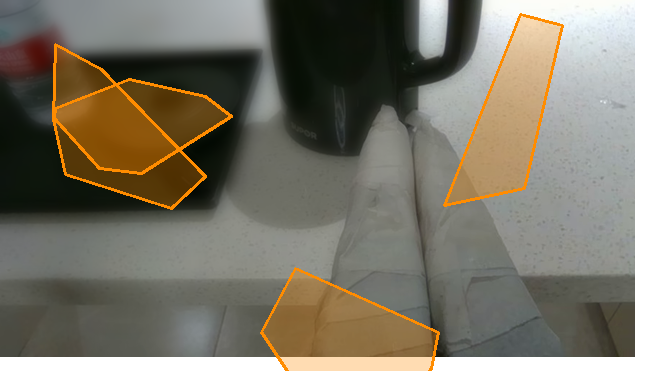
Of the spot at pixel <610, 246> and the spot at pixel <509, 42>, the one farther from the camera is the spot at pixel <509, 42>.
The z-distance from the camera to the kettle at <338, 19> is 0.34 metres.
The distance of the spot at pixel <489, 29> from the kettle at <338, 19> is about 0.31 metres.
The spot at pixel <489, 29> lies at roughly 0.57 metres from the camera.
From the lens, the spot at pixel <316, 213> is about 0.39 metres away.
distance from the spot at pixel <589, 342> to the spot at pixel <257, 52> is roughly 1.14 metres
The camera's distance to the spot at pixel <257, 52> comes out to 0.56 metres.
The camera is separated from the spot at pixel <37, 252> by 0.40 metres.
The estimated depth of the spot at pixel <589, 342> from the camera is 1.14 metres.
